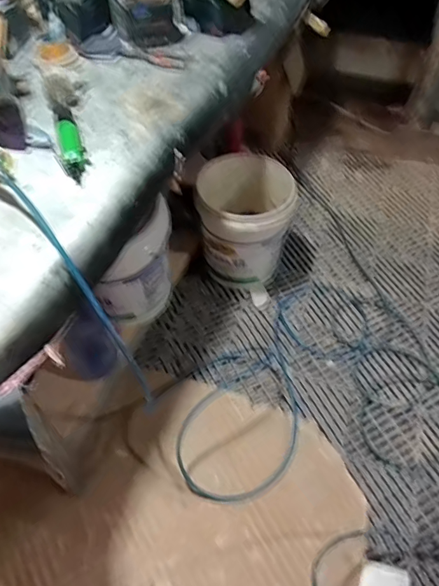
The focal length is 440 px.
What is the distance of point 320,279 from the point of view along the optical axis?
1.586 metres

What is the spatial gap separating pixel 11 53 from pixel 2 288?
0.818m

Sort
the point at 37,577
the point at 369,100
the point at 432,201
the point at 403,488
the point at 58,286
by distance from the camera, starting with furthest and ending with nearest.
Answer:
the point at 369,100, the point at 432,201, the point at 403,488, the point at 37,577, the point at 58,286

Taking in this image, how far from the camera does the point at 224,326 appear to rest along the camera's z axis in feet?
4.773

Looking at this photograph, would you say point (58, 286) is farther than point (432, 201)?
No

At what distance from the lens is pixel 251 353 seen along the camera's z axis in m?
1.393

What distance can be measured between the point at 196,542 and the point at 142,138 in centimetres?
92.6

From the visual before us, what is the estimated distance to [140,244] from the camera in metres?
1.084

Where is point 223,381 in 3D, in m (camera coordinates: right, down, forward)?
(0.012, 0.265, 1.334)

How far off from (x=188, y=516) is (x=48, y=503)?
1.141ft

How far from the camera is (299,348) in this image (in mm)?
1406

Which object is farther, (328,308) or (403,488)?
(328,308)

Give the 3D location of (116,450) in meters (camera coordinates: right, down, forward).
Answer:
(-0.272, 0.415, 1.174)

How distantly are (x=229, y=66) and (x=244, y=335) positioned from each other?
780 mm

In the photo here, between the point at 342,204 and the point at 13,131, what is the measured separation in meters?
1.329

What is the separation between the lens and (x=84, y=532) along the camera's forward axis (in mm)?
1055

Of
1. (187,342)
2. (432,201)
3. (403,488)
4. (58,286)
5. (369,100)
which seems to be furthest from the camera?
(369,100)

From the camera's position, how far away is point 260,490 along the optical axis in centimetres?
112.3

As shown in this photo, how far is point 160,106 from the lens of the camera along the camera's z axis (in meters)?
0.998

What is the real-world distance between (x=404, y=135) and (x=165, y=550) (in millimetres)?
2075

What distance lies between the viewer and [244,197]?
1491mm

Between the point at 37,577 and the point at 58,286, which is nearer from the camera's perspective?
the point at 58,286

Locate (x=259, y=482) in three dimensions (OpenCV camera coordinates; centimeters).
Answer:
(10.3, 48.9, 114.6)
